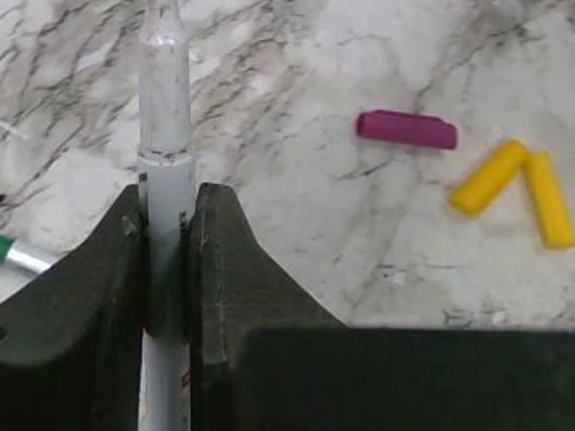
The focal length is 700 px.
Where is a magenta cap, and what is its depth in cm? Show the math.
Pixel: (406, 129)
Edges: (355, 121), (458, 136)
Size in the image = √((458 − 355)² + (136 − 121)²) = 104 px
Actual size ≈ 4.5 cm
Depth = focal length × actual size ÷ size in the image = 700 × 4.5 ÷ 104 = 30.3 cm
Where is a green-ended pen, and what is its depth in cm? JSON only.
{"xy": [23, 251], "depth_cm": 24.6}
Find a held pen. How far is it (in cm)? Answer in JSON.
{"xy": [165, 73], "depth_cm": 11.1}
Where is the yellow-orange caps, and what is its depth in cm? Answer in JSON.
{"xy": [488, 176], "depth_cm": 29.3}
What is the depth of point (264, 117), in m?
0.287
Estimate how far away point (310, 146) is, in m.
0.288
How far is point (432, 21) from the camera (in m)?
0.318
